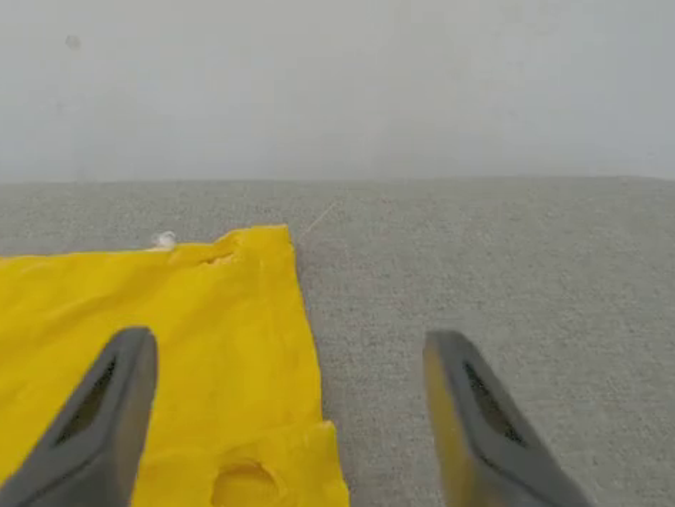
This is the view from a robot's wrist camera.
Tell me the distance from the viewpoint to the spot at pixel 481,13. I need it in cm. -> around 48.8 cm
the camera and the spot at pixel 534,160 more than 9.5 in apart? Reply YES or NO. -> YES
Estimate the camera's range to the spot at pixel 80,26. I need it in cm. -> around 46.5 cm
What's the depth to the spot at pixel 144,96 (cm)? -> around 49.9 cm
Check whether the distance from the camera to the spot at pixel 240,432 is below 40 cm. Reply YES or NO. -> YES
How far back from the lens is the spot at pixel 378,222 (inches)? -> around 14.8 in
